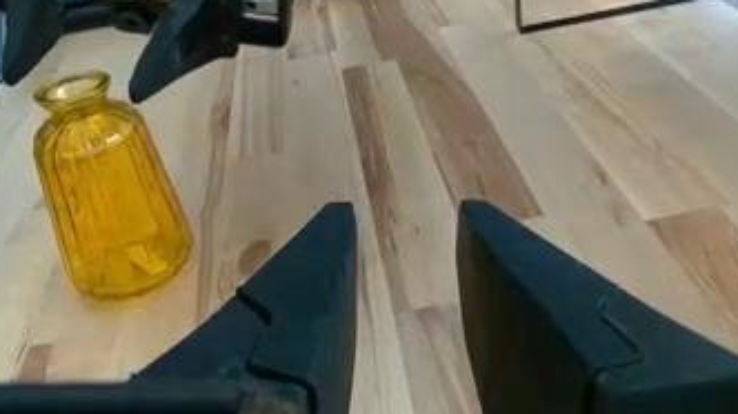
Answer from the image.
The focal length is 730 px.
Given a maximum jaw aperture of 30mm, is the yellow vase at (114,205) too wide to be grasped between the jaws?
yes
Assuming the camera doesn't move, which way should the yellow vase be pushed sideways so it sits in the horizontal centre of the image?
right
